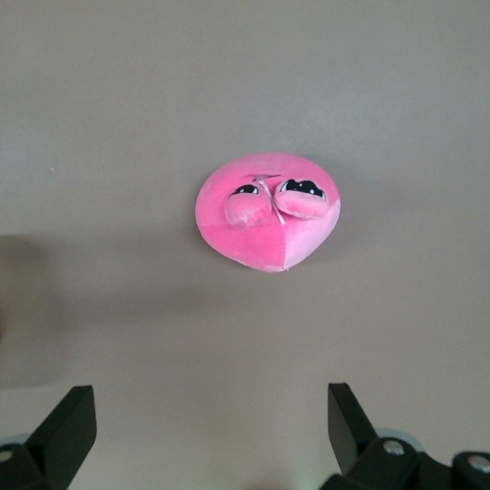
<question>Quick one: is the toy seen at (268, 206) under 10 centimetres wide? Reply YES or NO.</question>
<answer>NO</answer>
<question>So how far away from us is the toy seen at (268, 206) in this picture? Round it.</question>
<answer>About 40 centimetres.</answer>
